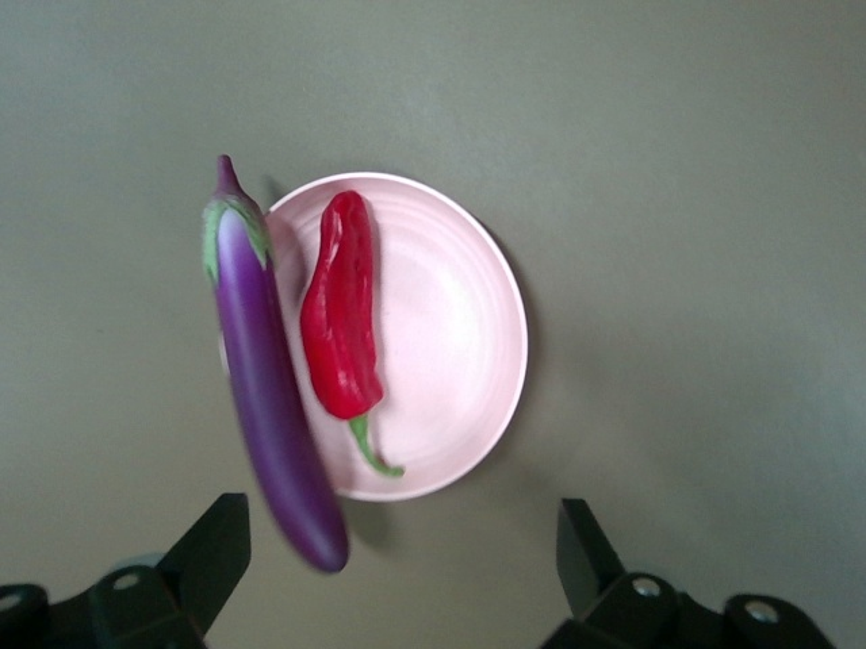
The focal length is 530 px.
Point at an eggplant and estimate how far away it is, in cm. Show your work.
Location: (269, 384)
Edge pixels: (216, 188), (317, 568)
Span in pixels = √((317 − 216)² + (568 − 188)²) = 393 px
Physical span ≈ 22.8 cm
Depth = focal length × physical span ÷ span in pixels = 530 × 22.8 ÷ 393 = 30.7 cm
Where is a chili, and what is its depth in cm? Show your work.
Location: (341, 307)
Edge pixels: (326, 207), (357, 443)
Span in pixels = √((357 − 326)² + (443 − 207)²) = 238 px
Physical span ≈ 14.5 cm
Depth = focal length × physical span ÷ span in pixels = 530 × 14.5 ÷ 238 = 32.3 cm
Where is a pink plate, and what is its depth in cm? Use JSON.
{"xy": [460, 338], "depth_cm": 32.0}
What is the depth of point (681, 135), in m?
0.276
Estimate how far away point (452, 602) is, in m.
0.349
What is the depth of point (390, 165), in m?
0.323
